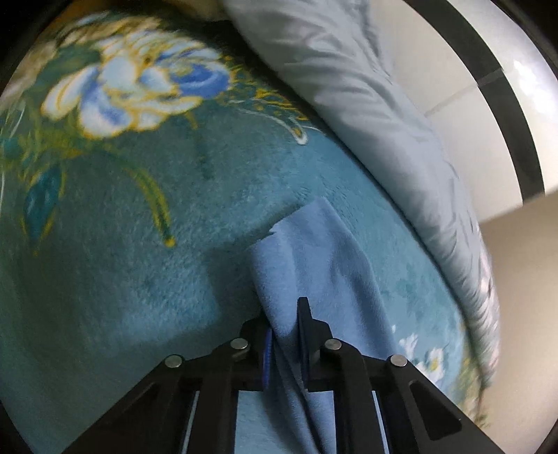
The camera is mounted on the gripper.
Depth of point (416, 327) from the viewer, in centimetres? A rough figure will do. Its depth is about 20 centimetres.
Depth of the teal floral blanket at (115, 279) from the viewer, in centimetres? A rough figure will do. Its depth is about 8 centimetres.
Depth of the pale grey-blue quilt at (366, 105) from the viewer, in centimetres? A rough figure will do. Its depth is about 18 centimetres.
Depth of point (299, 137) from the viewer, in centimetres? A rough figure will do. Its depth is about 18 centimetres.
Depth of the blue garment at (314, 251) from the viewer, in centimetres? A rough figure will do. Its depth is about 14 centimetres.
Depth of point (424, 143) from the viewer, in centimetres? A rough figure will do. Its depth is about 26 centimetres.
